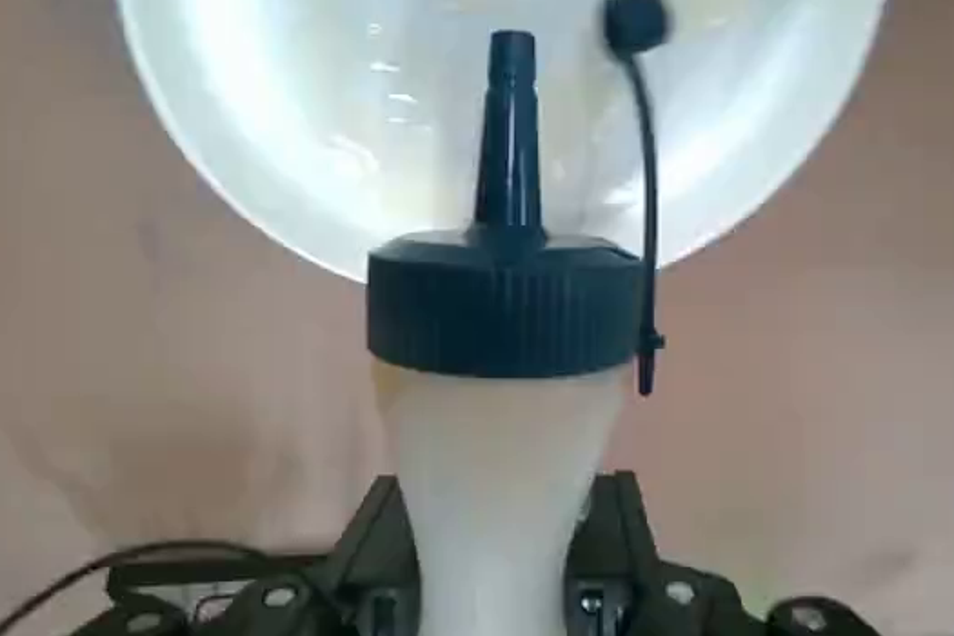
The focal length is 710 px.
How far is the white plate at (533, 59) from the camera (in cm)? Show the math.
Physical size ≈ 18.3 cm
Opposite edges: (135, 59), (864, 59)
Size in the image = 864 − 135 = 729 px
Distance from the camera = focal length × physical size ÷ size in the image = 710 × 18.3 ÷ 729 = 17.8 cm
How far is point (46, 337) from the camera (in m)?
0.263
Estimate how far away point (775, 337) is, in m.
0.323
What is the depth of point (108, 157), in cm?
20.7
